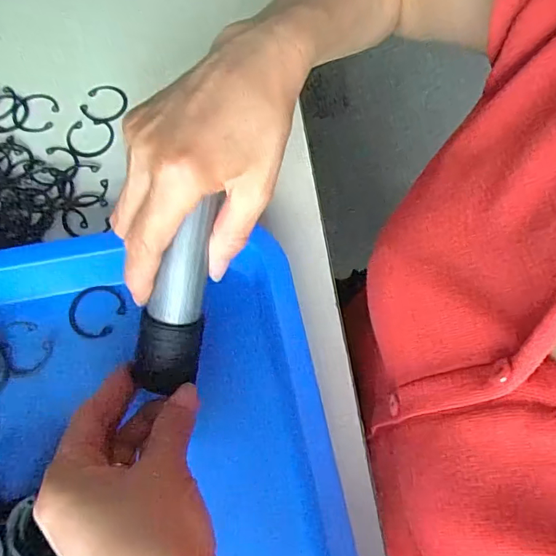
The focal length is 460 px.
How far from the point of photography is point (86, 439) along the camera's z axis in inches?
8.70

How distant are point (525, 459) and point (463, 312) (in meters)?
0.06

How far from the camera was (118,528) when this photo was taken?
17.9 cm

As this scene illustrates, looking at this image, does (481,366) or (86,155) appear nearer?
(481,366)

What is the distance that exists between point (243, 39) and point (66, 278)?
7.35 inches

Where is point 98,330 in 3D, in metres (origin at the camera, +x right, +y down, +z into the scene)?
(-0.121, 0.035, 0.309)

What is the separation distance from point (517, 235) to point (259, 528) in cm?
22.7

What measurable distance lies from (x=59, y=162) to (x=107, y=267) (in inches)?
4.21

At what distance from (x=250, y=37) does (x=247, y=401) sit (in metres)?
0.22

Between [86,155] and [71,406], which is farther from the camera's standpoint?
[86,155]

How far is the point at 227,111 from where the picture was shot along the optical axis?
21.9 centimetres

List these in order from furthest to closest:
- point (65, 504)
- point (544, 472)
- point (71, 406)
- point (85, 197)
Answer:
point (85, 197), point (71, 406), point (65, 504), point (544, 472)

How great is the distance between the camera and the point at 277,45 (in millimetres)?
231

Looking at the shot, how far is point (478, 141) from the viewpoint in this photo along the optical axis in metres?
0.22

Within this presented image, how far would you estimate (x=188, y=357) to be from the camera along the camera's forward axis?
25.7cm

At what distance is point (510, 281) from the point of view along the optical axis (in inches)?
7.32

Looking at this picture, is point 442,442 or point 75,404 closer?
point 442,442

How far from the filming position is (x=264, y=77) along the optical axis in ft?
0.74

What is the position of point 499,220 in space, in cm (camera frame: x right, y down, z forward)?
(9.5, -2.5, 20.1)

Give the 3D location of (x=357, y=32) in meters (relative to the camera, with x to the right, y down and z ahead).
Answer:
(0.053, -0.165, 0.309)

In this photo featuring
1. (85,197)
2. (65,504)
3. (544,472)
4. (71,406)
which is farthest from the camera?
(85,197)

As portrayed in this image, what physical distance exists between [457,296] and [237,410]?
0.566ft

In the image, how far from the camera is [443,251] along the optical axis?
22.1cm
